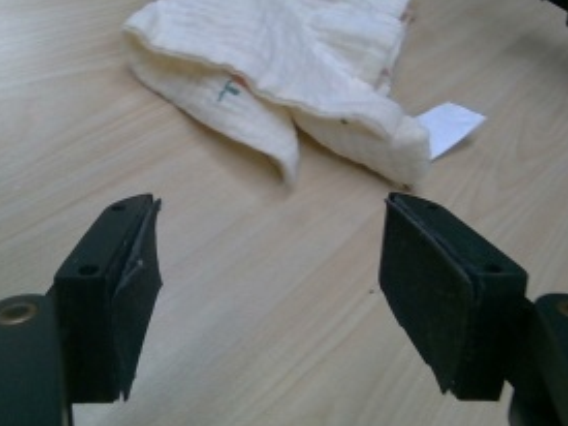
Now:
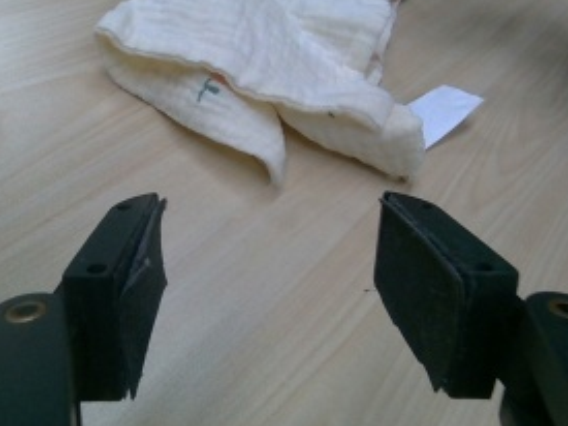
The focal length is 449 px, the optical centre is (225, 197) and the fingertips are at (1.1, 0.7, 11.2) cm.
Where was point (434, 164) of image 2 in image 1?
[437, 175]
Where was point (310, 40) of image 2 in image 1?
[325, 51]
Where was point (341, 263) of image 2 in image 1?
[347, 263]
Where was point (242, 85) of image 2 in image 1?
[261, 89]
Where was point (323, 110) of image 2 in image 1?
[337, 116]
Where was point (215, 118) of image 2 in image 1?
[234, 118]
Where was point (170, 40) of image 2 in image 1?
[195, 42]
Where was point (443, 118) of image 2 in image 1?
[447, 133]
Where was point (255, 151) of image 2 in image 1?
[271, 151]
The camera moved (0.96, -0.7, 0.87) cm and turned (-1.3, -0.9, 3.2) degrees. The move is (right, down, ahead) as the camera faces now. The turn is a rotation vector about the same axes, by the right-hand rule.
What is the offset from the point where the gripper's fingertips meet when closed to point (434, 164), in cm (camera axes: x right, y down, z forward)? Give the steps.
Same point in image 1: (437, 175)
Lens distortion: small
Corrected for the turn = (437, 175) rotated by (1.3, 0.9, -3.2) degrees = (444, 152)
Parallax in y = 152 - 164 = -12 px
Pixels from centre = 152 - 197 = -45 px
Depth = (focal length * move down - pixels from centre * move ahead) / parallax = (449 * (-0.7) - (-45) * 0.87) / (-12) = (-314.3 - (-39.15)) / (-12) = -275.15 / (-12) = 22.9 cm
Right of the camera = (x - centre x) * depth / focal length = (434 - 225) * 22.9 / 449 = 10.7 cm
Down from the camera = (y - centre y) * depth / focal length = (164 - 197) * 22.9 / 449 = -1.7 cm
Offset = (right, down, depth) - fingertips = (10.7, -1.7, 22.9) - (1.1, 0.7, 11.2) = (9.6, -2.4, 11.7) cm
Between the fingers? no
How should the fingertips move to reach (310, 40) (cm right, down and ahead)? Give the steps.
Same point in image 1: (325, 51)
Lens distortion: small, but there's too little parallax to triangulate reliably
Estimated depth ≈ 25.5 cm
Right of the camera = (x - centre x) * depth / focal length = (310 - 225) * 25.5 / 449 = 4.8 cm
Down from the camera = (y - centre y) * depth / focal length = (40 - 197) * 25.5 / 449 = -8.9 cm
Offset = (right, down, depth) - fingertips = (4.8, -8.9, 25.5) - (1.1, 0.7, 11.2) = (3.7, -9.6, 14.3) cm
Between the fingers? no
